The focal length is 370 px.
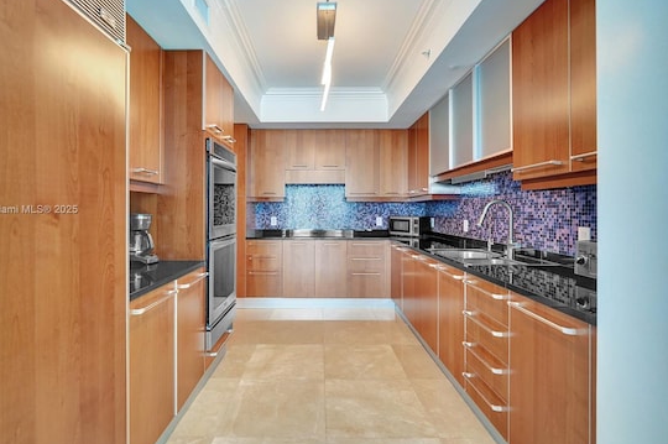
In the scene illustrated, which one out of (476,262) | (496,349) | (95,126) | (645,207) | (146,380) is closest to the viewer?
(645,207)

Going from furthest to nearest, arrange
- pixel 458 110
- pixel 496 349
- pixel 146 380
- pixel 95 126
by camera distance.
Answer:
pixel 458 110 > pixel 496 349 > pixel 146 380 > pixel 95 126

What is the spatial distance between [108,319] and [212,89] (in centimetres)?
191

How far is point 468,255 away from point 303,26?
7.79 feet

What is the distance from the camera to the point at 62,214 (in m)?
0.97

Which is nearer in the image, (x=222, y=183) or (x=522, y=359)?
(x=522, y=359)

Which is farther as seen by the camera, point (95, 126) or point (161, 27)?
point (161, 27)

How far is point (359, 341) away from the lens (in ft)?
11.5

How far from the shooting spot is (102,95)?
45.0 inches

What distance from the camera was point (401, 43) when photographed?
3200mm

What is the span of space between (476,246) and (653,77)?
330 centimetres

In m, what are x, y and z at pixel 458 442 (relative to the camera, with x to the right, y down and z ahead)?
(0.65, 1.16, 2.01)

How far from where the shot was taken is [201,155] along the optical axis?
245cm

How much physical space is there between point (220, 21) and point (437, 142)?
2.29 metres

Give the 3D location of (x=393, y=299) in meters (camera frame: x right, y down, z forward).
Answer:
(0.73, 0.95, 4.59)

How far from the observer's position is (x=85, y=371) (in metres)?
1.09

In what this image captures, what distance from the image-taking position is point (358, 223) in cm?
527

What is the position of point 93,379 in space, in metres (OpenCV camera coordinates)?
(-0.76, 0.49, 1.13)

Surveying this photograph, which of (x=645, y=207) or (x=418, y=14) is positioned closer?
(x=645, y=207)

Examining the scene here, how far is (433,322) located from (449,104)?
6.26 feet

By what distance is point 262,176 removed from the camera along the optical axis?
4.81 meters

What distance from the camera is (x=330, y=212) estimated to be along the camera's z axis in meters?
5.23

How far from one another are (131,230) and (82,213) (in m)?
1.25
